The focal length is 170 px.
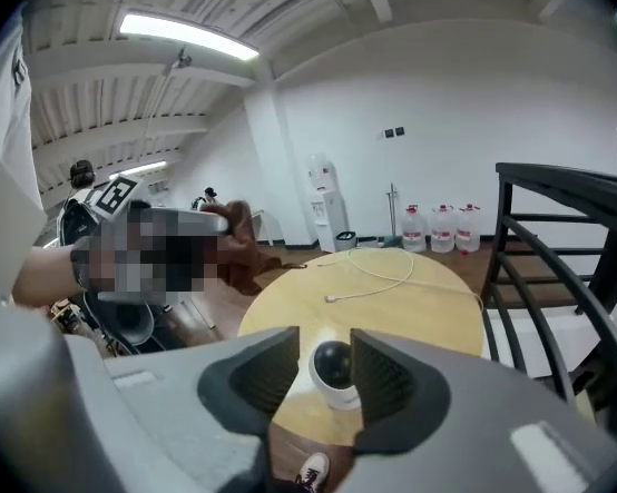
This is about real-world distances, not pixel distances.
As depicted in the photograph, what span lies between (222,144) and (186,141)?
1522 mm

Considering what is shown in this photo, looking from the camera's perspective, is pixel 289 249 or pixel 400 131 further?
pixel 289 249

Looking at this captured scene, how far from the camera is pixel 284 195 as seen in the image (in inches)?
91.21

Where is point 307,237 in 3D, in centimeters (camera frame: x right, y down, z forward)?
(-0.9, -13.0, 244.1)

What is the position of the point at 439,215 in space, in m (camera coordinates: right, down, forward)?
(1.364, -0.332, 1.461)

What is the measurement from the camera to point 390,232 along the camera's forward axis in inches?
77.35

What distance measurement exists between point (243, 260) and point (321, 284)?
33.7 cm

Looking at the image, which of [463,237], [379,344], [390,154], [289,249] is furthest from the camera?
[289,249]

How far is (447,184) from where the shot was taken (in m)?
1.382

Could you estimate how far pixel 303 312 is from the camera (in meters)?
0.406

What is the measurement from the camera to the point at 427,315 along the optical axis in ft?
0.922

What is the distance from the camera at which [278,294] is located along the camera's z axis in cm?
50.8

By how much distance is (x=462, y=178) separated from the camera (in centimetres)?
126.4

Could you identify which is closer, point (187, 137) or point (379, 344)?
point (379, 344)

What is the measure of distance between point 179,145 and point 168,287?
5038 millimetres

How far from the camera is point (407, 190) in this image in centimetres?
166.0

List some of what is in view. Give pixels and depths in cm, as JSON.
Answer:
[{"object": "dispenser", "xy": [326, 199], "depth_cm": 194.0}]

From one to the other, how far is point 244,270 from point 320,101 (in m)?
2.298
